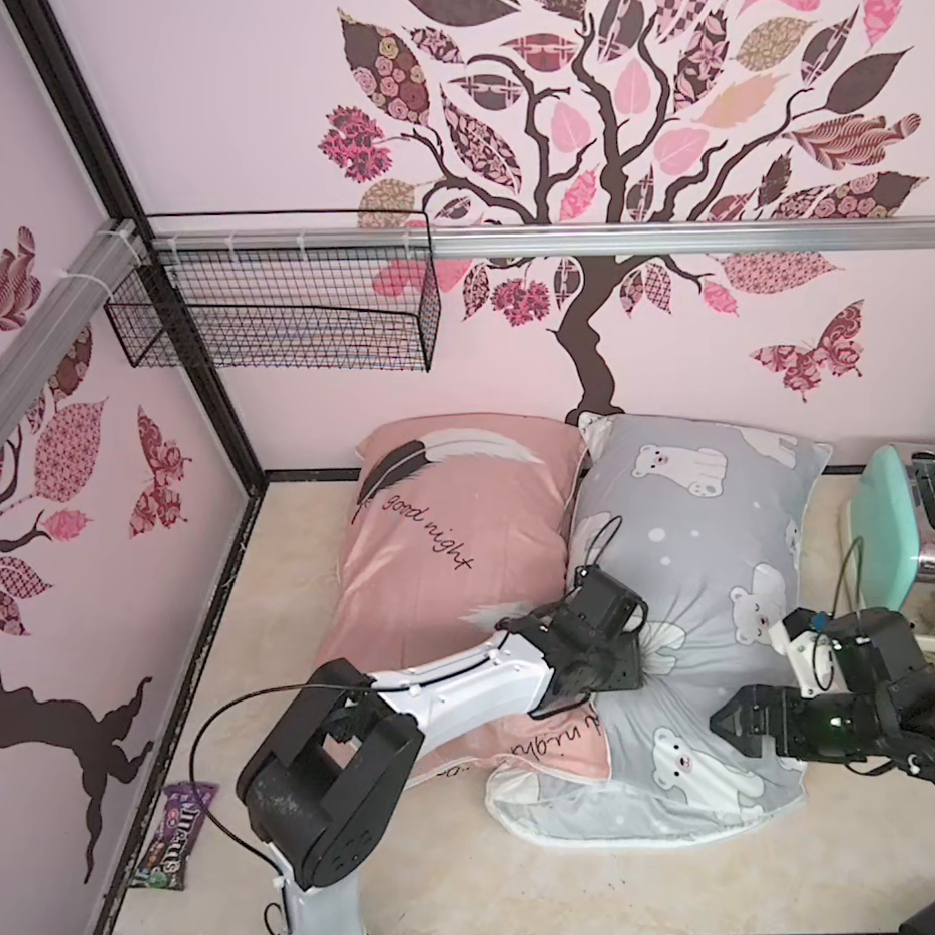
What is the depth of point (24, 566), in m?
0.758
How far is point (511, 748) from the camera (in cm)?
84.0
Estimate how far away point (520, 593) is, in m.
0.896
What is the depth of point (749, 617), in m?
0.879
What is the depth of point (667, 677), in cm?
86.5
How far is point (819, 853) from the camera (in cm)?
84.6
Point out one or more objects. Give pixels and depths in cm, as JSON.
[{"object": "black wire basket", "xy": [342, 311], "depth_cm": 81.9}]
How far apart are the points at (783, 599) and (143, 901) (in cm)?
82.9
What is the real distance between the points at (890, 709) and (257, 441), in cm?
106.2
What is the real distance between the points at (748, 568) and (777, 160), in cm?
50.7
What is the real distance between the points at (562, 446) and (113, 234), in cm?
64.5
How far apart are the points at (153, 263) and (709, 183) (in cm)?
71.6
